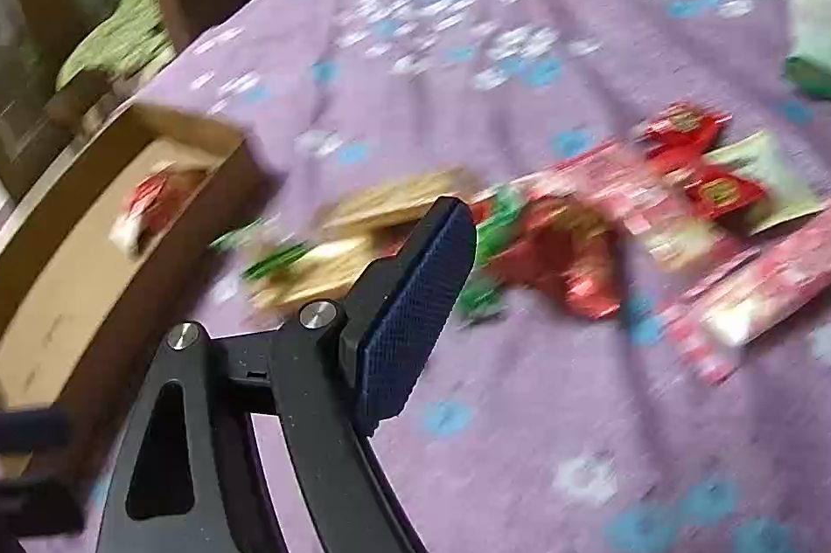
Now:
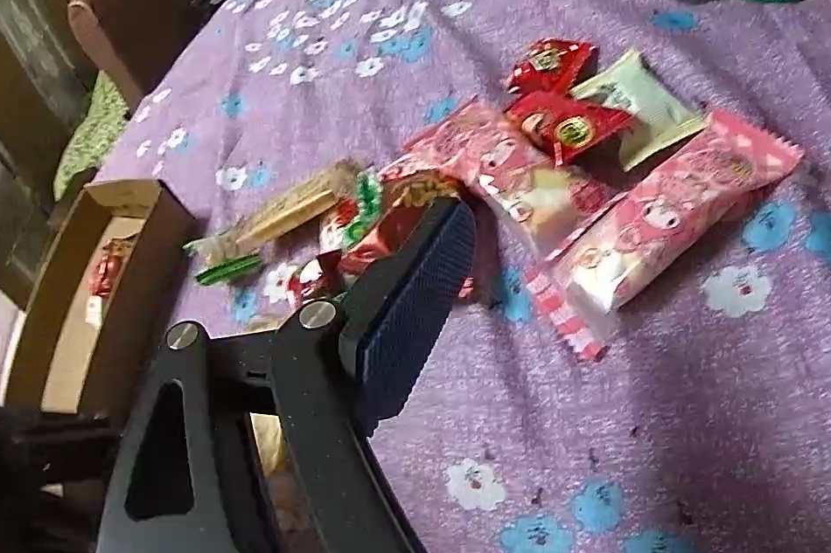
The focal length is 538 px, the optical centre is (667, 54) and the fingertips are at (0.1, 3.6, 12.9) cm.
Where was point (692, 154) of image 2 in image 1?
[818, 230]
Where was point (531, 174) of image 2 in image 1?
[677, 221]
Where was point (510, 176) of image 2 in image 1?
[658, 220]
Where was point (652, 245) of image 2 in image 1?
[781, 298]
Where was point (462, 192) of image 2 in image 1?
[603, 225]
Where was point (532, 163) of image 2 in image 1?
[677, 212]
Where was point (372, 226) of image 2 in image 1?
[513, 239]
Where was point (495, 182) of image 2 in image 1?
[645, 222]
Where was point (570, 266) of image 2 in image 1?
[708, 303]
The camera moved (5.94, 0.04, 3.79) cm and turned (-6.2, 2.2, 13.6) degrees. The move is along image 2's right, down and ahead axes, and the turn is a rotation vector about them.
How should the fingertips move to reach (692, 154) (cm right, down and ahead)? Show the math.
Same point in image 1: (818, 230)
Lens distortion: too large to triangulate
Depth ~ 18.2 cm
Right of the camera = (x - centre x) * depth / focal length = (692 - 667) * 18.2 / 538 = 0.8 cm
Down from the camera = (y - centre y) * depth / focal length = (154 - 54) * 18.2 / 538 = 3.4 cm
Offset = (right, down, depth) - fingertips = (0.8, 3.4, 18.2) - (0.1, 3.6, 12.9) = (0.7, -0.2, 5.3) cm
Between the fingers? no
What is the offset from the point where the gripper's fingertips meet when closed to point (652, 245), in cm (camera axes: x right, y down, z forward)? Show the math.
Same point in image 1: (781, 298)
Lens distortion: too large to triangulate
Depth ~ 15.6 cm
Right of the camera ~ -0.5 cm
Down from the camera ~ 5.8 cm
Offset = (right, down, depth) - fingertips = (-0.5, 5.8, 15.6) - (0.1, 3.6, 12.9) = (-0.6, 2.2, 2.7) cm
Between the fingers? no
